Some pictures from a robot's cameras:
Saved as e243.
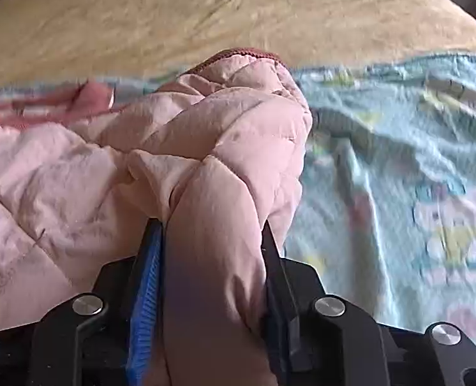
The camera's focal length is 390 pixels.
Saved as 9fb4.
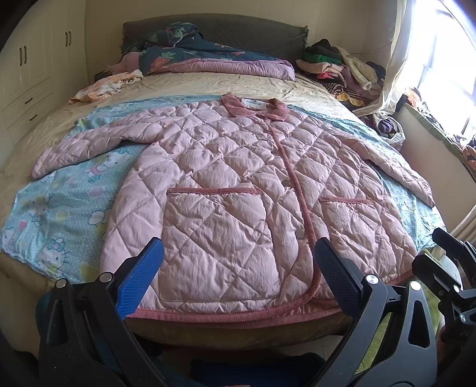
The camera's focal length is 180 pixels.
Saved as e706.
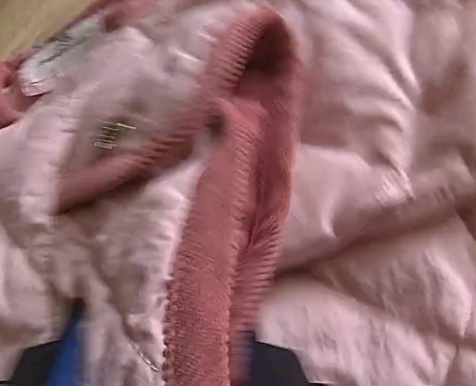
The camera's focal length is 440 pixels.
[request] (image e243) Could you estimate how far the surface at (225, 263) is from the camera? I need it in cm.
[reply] 9.5
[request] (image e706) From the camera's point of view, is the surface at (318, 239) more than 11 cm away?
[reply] Yes.
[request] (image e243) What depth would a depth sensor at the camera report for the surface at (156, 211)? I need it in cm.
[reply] 11.5
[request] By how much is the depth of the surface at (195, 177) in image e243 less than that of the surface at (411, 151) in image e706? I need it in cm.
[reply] 2.1
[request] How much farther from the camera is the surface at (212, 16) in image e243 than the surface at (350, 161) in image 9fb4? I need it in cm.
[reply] 20.3
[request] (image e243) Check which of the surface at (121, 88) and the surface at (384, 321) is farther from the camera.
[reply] surface at (121, 88)
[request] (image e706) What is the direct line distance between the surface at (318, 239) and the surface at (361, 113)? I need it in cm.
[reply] 4.5
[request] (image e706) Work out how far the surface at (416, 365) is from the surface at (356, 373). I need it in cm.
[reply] 1.8
